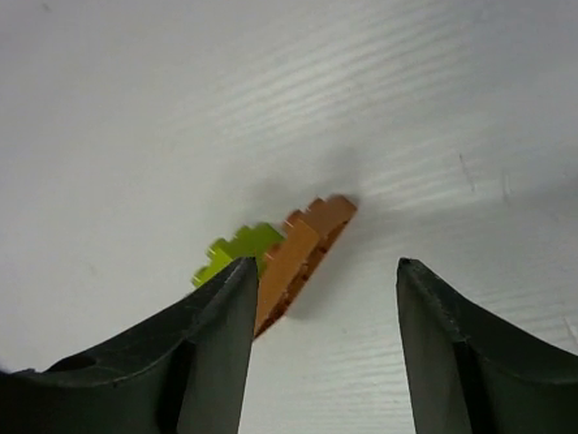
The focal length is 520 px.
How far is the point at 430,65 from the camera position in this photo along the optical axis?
0.160 meters

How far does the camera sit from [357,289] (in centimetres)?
19.8

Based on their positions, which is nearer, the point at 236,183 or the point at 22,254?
the point at 236,183

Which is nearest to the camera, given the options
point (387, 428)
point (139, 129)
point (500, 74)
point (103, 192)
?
point (500, 74)

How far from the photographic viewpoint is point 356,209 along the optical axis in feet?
0.616

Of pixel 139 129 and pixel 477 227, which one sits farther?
pixel 139 129

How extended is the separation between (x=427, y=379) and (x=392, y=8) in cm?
11.5

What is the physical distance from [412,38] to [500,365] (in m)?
0.120

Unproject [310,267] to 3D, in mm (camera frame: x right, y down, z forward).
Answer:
(9, 20, 201)

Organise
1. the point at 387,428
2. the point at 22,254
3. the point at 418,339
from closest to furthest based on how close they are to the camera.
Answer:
the point at 418,339, the point at 387,428, the point at 22,254

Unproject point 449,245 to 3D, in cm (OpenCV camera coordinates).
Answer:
(5.6, 1.0, 17.4)

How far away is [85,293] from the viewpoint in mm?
285

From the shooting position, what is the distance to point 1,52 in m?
0.262

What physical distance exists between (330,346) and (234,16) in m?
0.135

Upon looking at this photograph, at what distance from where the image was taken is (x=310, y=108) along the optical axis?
7.31 inches

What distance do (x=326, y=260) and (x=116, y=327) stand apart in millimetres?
138

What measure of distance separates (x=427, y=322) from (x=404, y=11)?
10.4 cm

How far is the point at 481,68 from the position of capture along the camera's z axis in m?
0.152

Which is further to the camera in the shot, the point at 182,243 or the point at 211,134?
the point at 182,243

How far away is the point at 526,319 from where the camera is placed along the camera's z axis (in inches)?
6.62

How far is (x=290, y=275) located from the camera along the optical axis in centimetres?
17.9

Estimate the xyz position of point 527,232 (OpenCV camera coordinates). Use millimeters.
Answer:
(77, 5, 160)

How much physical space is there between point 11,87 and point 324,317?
197mm
